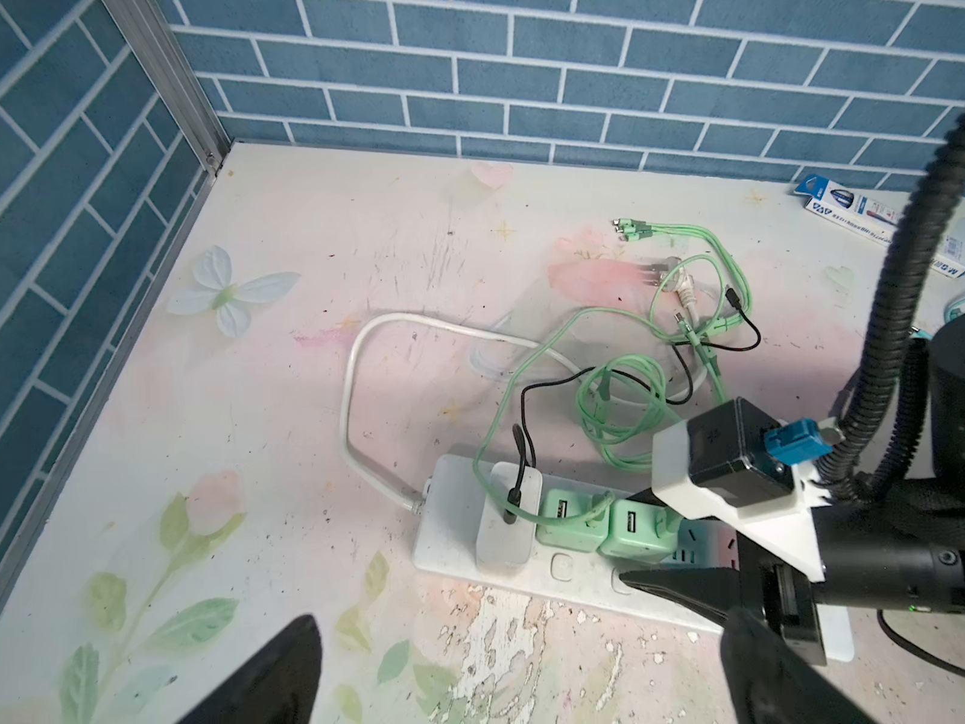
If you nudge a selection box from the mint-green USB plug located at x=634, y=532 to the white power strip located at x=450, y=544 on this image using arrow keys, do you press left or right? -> left
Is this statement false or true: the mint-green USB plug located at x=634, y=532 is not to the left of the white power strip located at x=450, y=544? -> true
